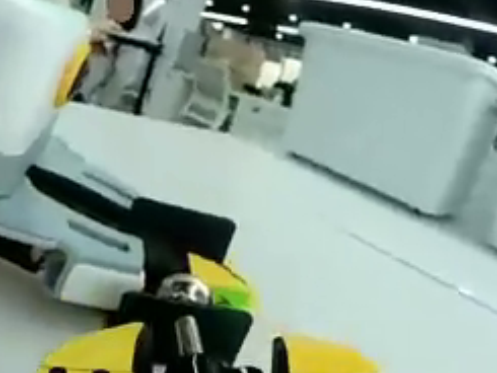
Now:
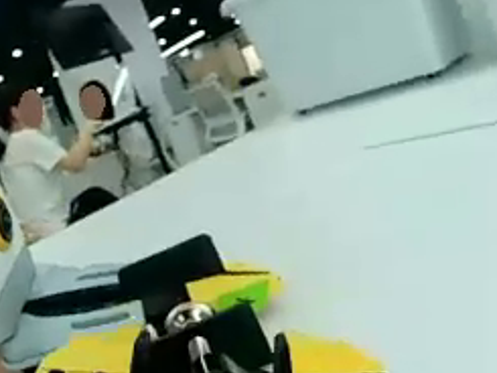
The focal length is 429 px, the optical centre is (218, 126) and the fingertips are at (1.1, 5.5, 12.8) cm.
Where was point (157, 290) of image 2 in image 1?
[160, 241]
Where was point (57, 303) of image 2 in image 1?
[58, 186]
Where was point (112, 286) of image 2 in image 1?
[119, 208]
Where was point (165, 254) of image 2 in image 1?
[191, 214]
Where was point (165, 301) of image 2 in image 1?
[164, 256]
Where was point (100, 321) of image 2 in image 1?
[99, 237]
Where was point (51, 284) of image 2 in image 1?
[57, 161]
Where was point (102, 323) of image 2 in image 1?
[101, 241]
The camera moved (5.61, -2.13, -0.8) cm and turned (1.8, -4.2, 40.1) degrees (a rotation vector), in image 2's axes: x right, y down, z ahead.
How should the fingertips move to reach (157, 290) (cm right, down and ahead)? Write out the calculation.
Match in image 1: (160, 241)
Lens distortion: significant, but it mostly cancels in the depth
Corrected for the turn = (160, 241) rotated by (-1.8, 4.2, -40.1) degrees = (282, 254)
Parallax in x = 282 − 157 = 125 px
Pixels from centre = 282 − 218 = 64 px
Depth = (focal length × move right − pixels from centre × move ahead) ÷ parallax = (429 × 5.61 − 64 × (-0.8)) ÷ 125 = (2406.69 − (-51.2)) ÷ 125 = 2457.89 ÷ 125 = 19.7 cm
Right of the camera ≈ -3.0 cm
Down from the camera ≈ 8.0 cm
From the fingertips = (right, down, depth) − fingertips = (-3.0, 8.0, 19.7) − (1.1, 5.5, 12.8) = (-4.1, 2.5, 6.9) cm
Would the fingertips close on that exact spot? no
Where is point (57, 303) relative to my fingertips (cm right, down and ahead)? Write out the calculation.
Match in image 1: (58, 186)
Lens distortion: too large to triangulate
Estimated depth ≈ 18.6 cm
Right of the camera ≈ -7.8 cm
Down from the camera ≈ 8.6 cm
From the fingertips = (right, down, depth) − fingertips = (-7.8, 8.6, 18.6) − (1.1, 5.5, 12.8) = (-8.9, 3.1, 5.8) cm
Would the fingertips close on that exact spot? no
